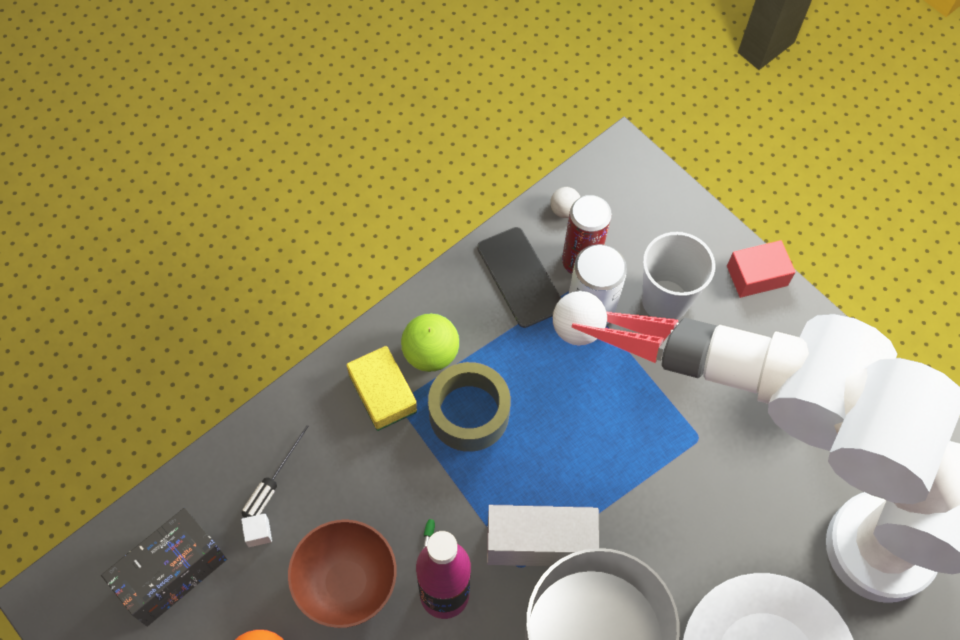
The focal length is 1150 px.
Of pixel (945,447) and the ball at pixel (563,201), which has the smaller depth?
pixel (945,447)

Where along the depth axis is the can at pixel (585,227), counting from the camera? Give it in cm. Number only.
145

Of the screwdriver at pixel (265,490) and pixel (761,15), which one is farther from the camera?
pixel (761,15)

